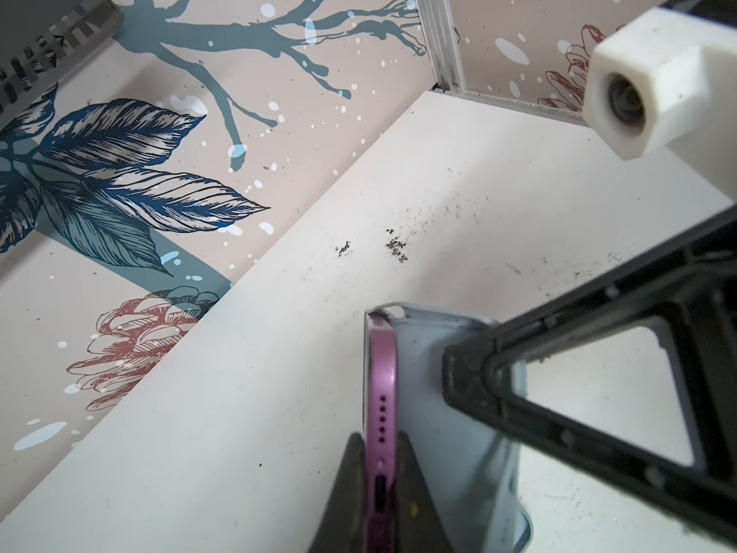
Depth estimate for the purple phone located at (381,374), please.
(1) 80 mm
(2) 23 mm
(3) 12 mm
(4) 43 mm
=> (1)
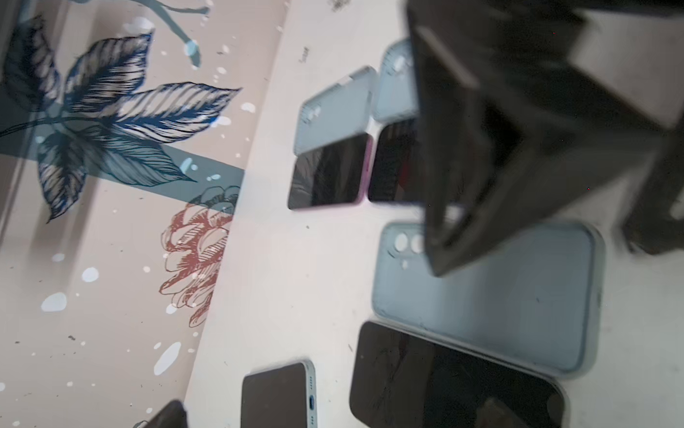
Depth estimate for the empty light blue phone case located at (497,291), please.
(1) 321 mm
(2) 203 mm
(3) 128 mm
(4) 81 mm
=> (2)
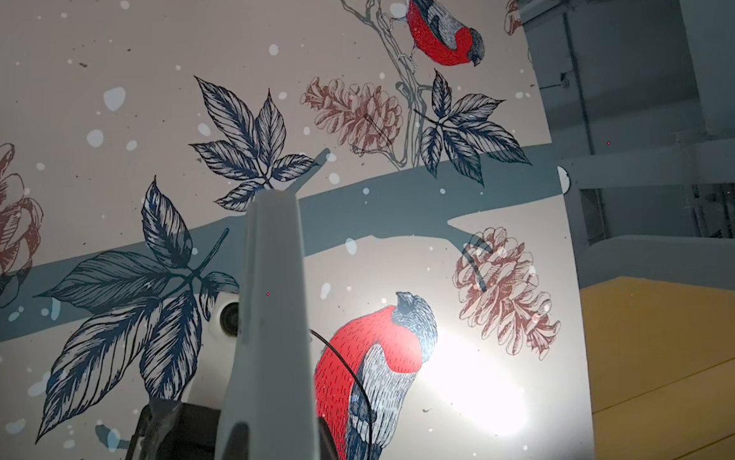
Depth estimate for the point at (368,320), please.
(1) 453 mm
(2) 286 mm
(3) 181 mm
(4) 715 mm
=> (4)
